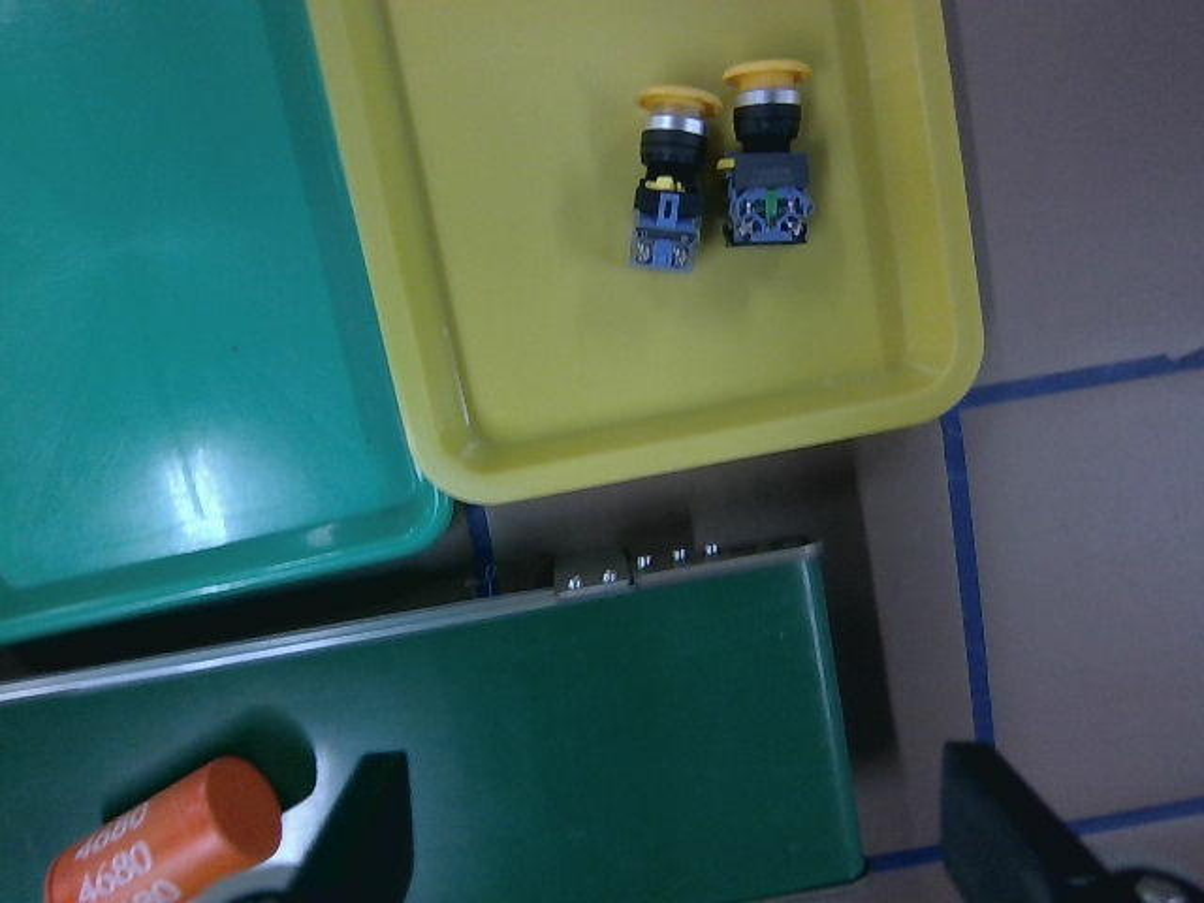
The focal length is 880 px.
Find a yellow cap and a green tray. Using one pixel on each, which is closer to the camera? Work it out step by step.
Yellow cap: pixel (762, 74), depth ≈ 37.1 cm
Green tray: pixel (202, 441), depth ≈ 41.8 cm
Comparison: 37.1 < 41.8
Closer to the camera: yellow cap
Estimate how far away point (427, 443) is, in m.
0.392
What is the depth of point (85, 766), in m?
0.374
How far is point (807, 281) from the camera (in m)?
0.412
